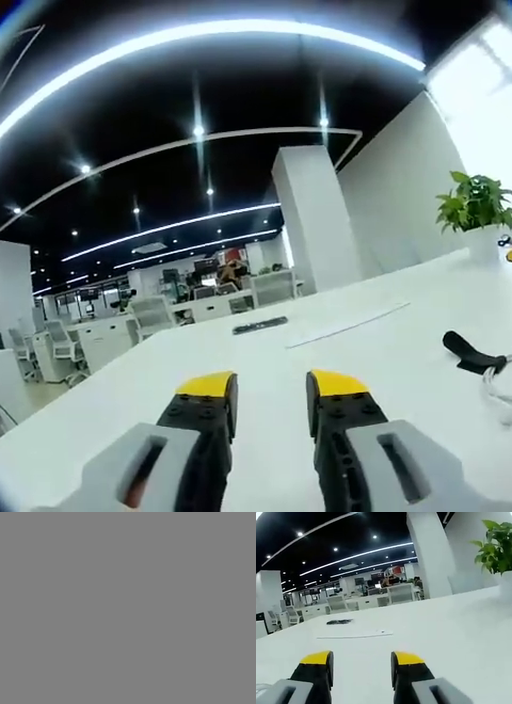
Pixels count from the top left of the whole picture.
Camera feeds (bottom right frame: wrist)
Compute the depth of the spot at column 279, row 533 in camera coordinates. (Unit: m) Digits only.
1.835
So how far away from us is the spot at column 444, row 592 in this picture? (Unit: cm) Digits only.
222.0
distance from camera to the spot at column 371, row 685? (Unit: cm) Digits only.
17.8
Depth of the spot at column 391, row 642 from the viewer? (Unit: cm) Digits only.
33.7
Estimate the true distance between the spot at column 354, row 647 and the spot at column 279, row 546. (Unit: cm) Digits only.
405.8
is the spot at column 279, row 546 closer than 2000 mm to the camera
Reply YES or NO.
NO.
